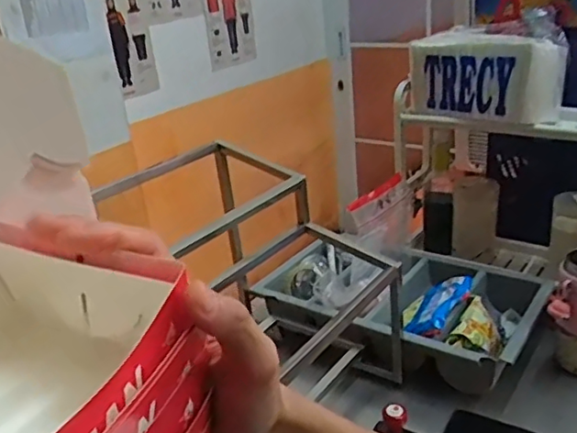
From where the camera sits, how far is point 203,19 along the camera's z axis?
2.128m

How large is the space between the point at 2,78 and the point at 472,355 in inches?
30.70

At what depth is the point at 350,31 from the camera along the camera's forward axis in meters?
2.716

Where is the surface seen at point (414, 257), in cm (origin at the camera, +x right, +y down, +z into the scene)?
(25.8, 8.4, 118.1)

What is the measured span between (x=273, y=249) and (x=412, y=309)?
26.6 centimetres

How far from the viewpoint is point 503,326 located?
106.9cm

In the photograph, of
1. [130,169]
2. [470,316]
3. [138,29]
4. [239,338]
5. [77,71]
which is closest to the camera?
[239,338]

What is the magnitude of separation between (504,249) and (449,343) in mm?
400

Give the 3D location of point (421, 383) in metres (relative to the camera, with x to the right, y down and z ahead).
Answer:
(0.219, 0.274, 0.946)

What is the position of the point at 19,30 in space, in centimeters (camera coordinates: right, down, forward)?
(-65.5, -45.3, 142.8)

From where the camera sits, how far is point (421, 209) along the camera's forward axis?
4.123 ft

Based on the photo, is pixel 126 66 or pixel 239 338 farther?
pixel 126 66

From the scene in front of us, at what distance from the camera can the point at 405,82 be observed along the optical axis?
110.5cm

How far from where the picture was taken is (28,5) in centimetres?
142.9

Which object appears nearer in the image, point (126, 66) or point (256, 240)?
point (256, 240)

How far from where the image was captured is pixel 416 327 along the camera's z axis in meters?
0.936

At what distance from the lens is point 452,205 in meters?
1.196

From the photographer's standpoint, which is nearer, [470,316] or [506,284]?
[470,316]

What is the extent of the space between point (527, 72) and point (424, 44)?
0.207 metres

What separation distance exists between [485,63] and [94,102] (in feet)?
3.664

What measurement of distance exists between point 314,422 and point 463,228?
989 millimetres

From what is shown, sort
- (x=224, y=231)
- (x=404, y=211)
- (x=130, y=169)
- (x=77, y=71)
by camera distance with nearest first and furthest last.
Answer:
(x=224, y=231)
(x=404, y=211)
(x=77, y=71)
(x=130, y=169)

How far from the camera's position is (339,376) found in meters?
1.008
